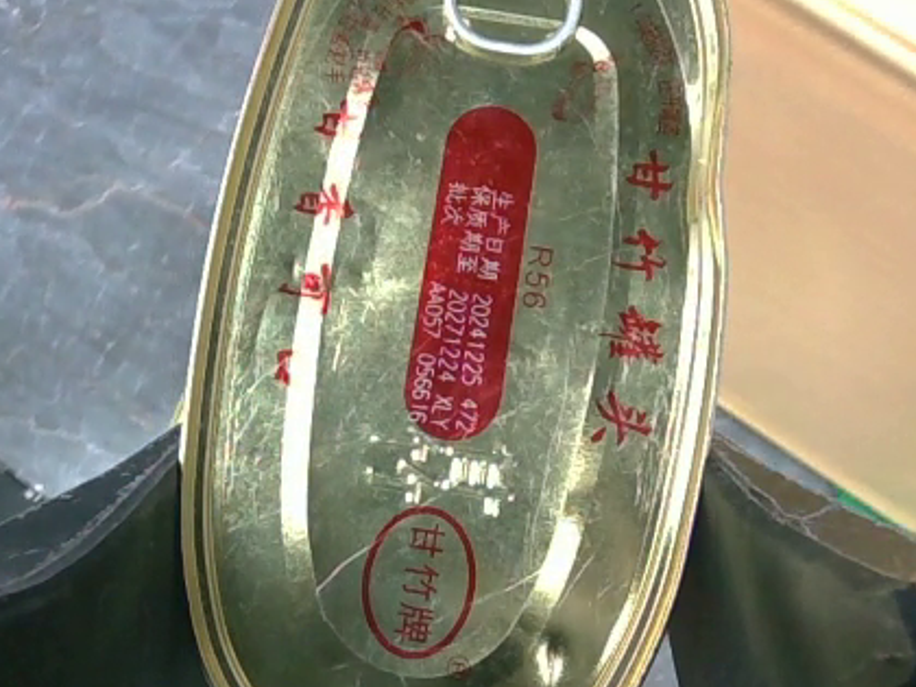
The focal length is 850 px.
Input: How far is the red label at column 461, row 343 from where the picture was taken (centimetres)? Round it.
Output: About 12 cm.
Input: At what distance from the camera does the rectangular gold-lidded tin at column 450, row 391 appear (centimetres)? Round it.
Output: About 11 cm.
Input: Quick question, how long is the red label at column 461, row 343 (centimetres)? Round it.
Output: About 5 cm.
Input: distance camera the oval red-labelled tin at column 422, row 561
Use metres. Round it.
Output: About 0.11 m.
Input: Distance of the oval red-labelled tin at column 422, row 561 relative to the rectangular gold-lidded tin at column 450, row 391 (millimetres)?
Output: About 23 mm.
